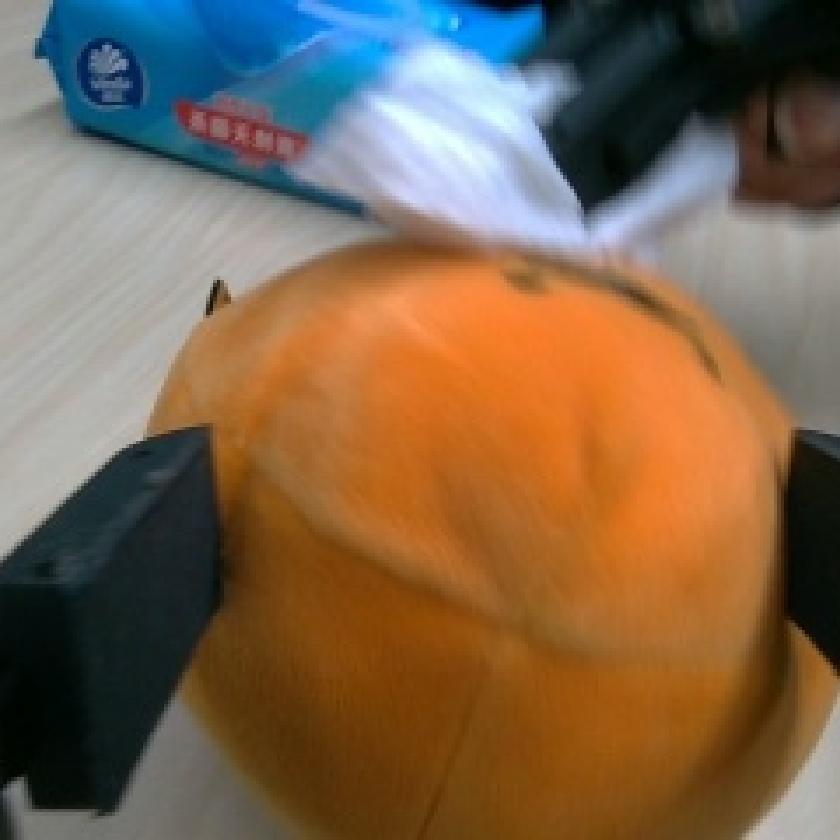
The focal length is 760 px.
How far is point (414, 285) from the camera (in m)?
0.090
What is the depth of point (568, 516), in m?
0.081
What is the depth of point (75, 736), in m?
0.062
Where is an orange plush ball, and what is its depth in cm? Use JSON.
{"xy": [505, 659], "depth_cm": 7.9}
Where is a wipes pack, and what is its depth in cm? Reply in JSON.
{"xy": [211, 78], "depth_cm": 29.7}
